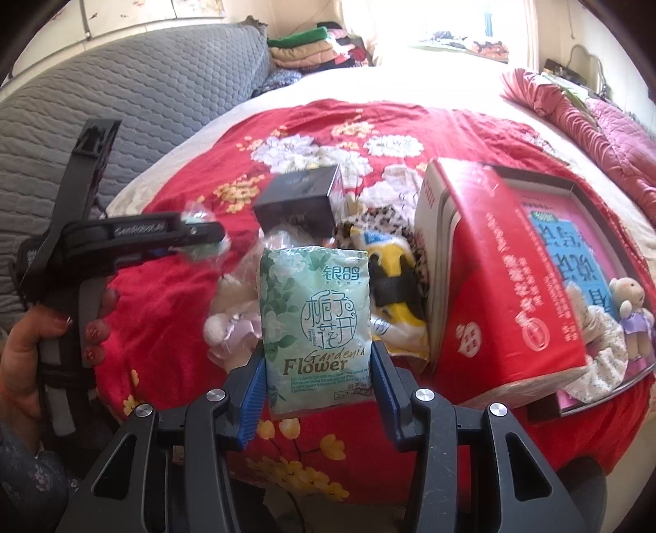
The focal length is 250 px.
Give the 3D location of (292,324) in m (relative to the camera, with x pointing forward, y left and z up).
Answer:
(0.102, 0.013, -0.018)

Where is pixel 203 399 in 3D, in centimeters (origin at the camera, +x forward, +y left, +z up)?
(7.1, 4.0, -4.0)

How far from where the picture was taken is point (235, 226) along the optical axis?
30.2cm

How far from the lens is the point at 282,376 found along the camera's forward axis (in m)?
0.099

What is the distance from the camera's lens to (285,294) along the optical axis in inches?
4.10

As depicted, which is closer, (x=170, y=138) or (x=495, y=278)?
(x=495, y=278)

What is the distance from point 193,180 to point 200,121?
0.639 m

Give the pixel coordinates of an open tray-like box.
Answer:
(591, 230)

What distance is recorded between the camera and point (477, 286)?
0.348ft

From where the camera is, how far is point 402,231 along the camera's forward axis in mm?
216

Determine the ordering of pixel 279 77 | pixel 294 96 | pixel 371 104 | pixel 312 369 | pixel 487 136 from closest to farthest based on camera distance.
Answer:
pixel 312 369 < pixel 487 136 < pixel 371 104 < pixel 294 96 < pixel 279 77

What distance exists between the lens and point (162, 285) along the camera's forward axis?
26.0 centimetres

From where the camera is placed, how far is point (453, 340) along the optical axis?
12.0 centimetres

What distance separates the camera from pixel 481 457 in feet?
0.173

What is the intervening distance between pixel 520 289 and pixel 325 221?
16.5 cm

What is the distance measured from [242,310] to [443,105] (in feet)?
2.469

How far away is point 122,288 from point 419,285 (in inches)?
13.64

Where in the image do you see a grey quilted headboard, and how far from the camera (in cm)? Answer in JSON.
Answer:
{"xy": [144, 103], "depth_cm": 51.6}

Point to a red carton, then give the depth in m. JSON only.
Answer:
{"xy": [504, 279], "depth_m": 0.101}

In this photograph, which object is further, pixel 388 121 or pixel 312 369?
pixel 388 121

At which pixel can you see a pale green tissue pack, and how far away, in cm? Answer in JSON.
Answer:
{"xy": [316, 316], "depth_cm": 10.4}
